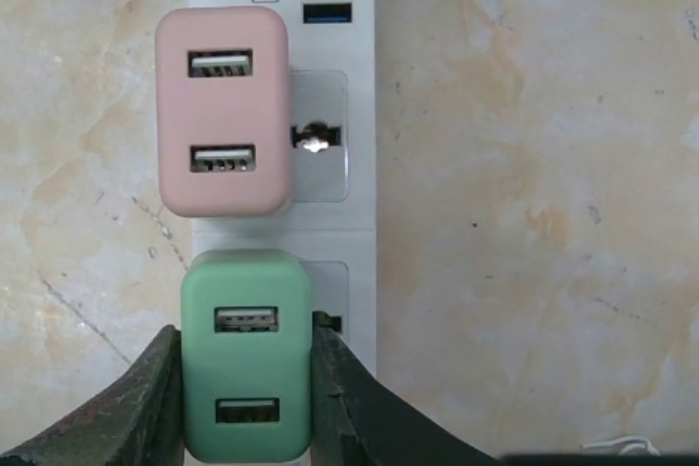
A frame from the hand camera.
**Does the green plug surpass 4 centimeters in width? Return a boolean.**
false

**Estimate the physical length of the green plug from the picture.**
about 4.1 centimeters

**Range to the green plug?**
about 12.4 centimeters

